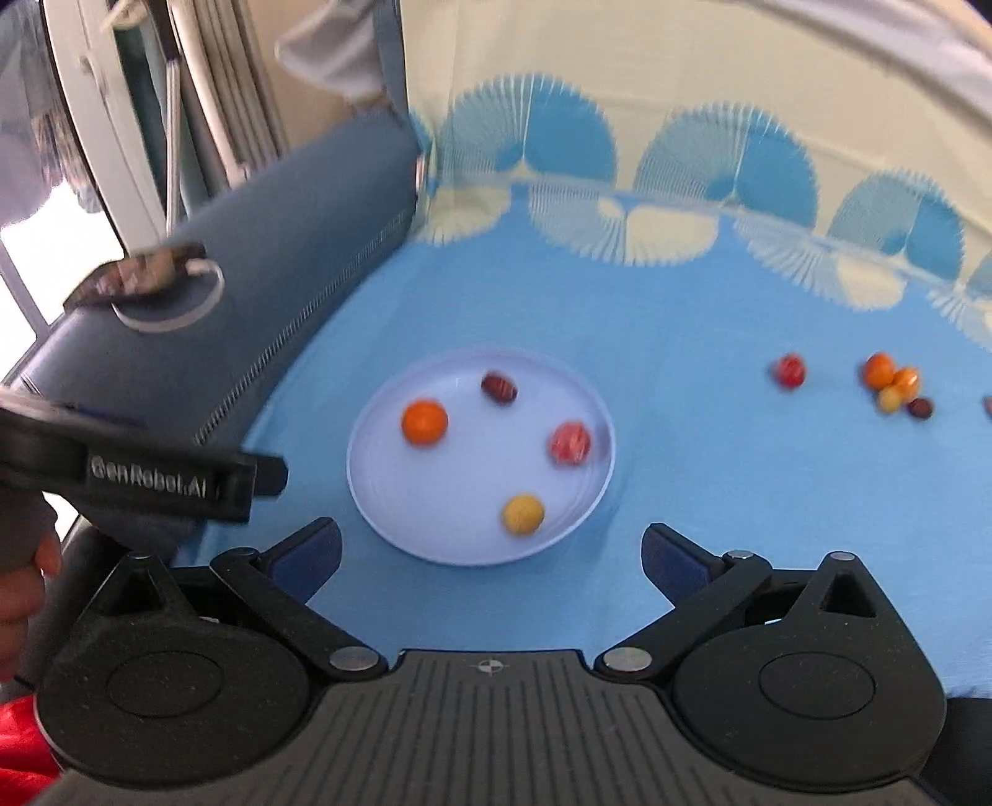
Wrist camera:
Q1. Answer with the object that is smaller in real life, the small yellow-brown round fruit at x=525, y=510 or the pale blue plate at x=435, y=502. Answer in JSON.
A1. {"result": "small yellow-brown round fruit"}

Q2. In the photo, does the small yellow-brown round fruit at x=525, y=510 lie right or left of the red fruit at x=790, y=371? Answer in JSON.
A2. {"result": "left"}

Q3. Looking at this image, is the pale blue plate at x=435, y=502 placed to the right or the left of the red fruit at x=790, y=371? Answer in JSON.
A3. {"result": "left"}

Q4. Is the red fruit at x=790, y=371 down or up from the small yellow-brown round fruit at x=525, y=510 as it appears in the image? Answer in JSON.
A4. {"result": "up"}

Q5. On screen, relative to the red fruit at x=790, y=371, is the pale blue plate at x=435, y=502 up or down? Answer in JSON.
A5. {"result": "down"}

